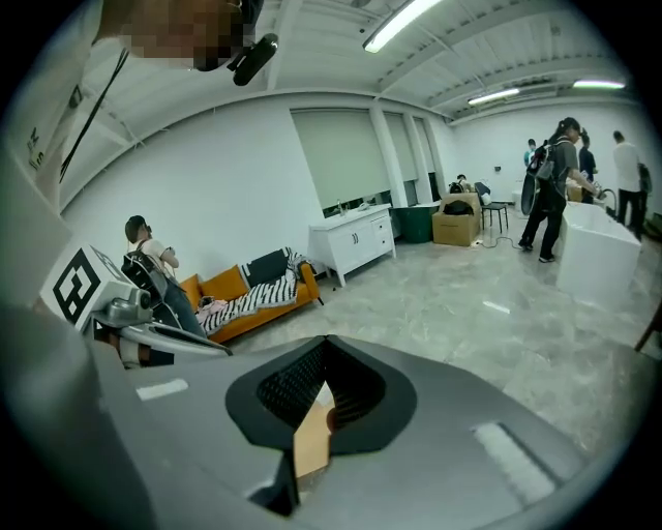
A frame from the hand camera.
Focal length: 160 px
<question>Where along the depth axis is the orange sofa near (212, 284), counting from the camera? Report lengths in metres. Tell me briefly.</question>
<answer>Somewhere near 1.58 m.</answer>
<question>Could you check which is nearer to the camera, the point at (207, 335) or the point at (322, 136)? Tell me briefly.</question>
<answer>The closer one is the point at (207, 335).</answer>
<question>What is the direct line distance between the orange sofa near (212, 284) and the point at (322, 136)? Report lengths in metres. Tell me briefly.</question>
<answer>About 2.57 m apart.</answer>
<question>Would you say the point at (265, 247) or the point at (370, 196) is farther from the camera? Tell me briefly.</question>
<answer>The point at (370, 196) is more distant.</answer>
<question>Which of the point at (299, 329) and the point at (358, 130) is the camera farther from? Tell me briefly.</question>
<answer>That's the point at (358, 130).</answer>
